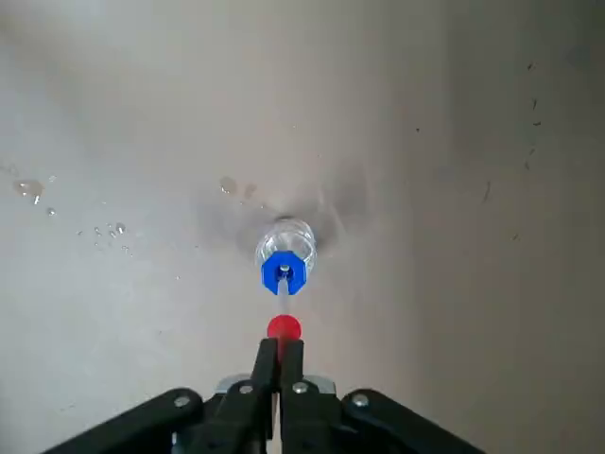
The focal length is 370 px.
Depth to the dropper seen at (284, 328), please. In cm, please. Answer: 16.4 cm
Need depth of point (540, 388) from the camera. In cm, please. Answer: 41.9 cm
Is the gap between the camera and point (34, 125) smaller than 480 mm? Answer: yep
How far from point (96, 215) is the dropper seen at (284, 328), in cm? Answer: 30.9 cm
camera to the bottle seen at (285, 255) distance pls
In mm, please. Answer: 288 mm
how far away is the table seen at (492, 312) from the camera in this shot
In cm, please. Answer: 40.2 cm
